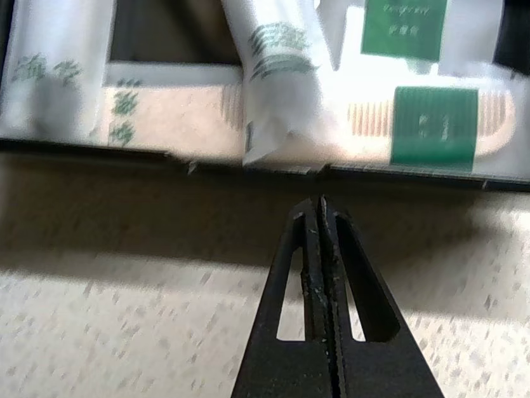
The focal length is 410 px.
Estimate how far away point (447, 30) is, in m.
0.147
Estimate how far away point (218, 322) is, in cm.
16.9
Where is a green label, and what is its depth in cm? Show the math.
Location: (435, 128)
Edge pixels: (392, 124), (477, 130)
Apparent size = sqrt((477 - 392)**2 + (130 - 124)**2) = 85 px
Actual size ~ 2.9 cm
Depth = focal length * actual size / apparent size = 410 * 2.9 / 85 = 14.0 cm
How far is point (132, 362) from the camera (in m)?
0.169
